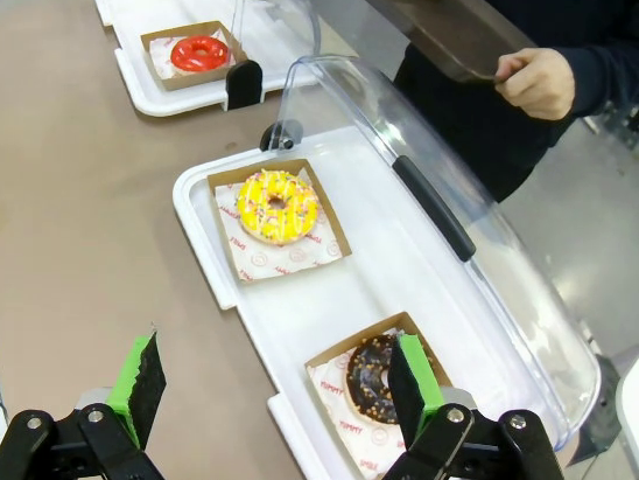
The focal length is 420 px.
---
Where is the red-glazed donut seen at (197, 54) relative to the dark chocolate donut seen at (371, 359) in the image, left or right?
left
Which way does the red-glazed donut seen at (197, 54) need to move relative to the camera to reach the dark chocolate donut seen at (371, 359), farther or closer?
closer
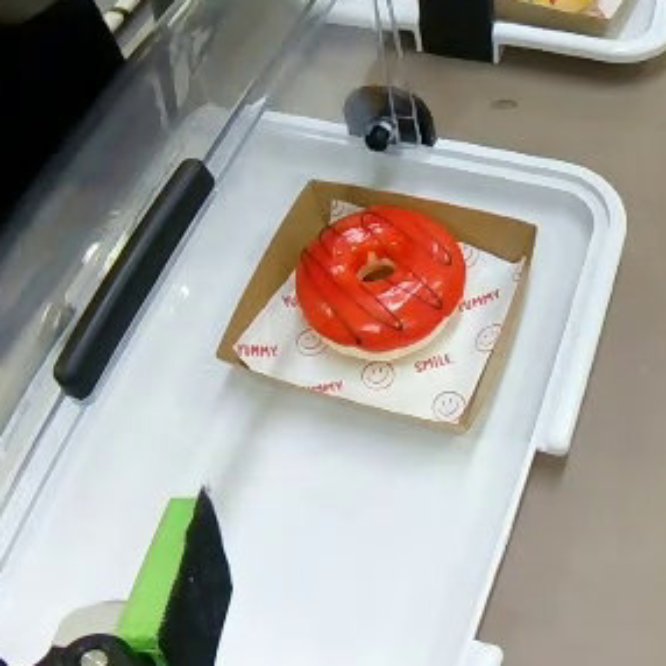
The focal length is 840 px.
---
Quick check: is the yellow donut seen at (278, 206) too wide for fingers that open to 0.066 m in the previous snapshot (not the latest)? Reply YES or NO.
YES
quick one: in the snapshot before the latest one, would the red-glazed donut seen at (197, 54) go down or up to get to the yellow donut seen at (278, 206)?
down
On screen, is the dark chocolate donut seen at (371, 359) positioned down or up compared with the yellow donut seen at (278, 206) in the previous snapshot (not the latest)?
down
